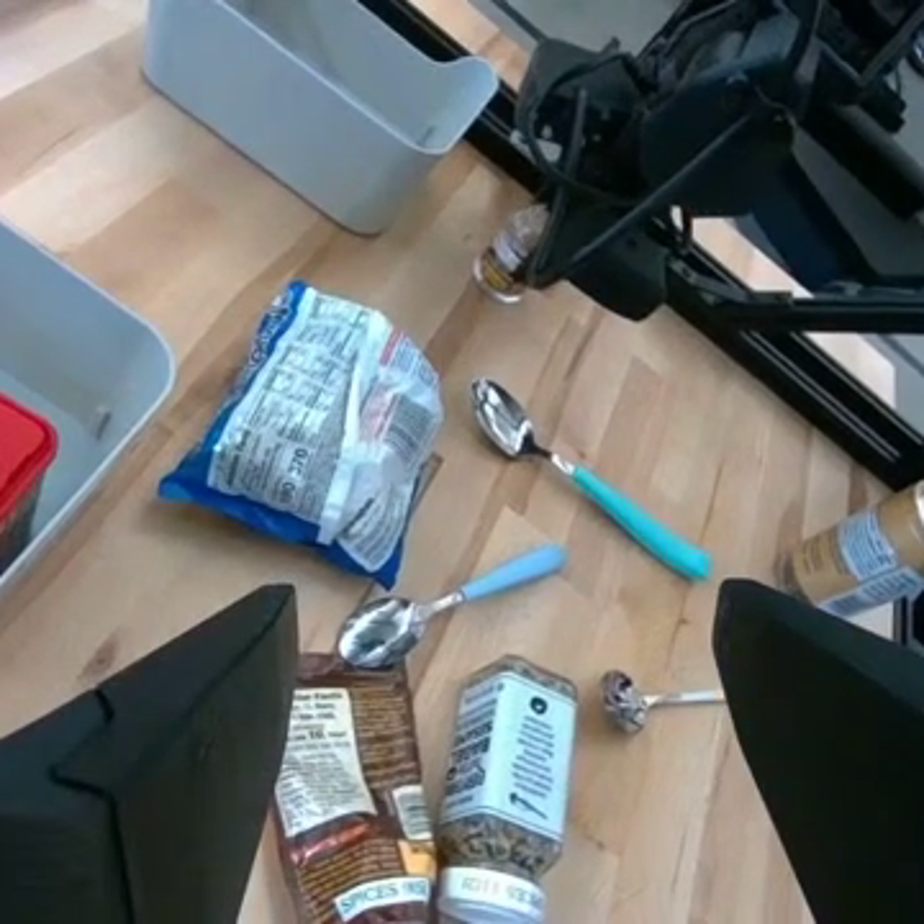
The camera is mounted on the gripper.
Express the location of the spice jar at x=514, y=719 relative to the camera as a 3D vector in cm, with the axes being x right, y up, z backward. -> (3.6, -11.1, -36.8)
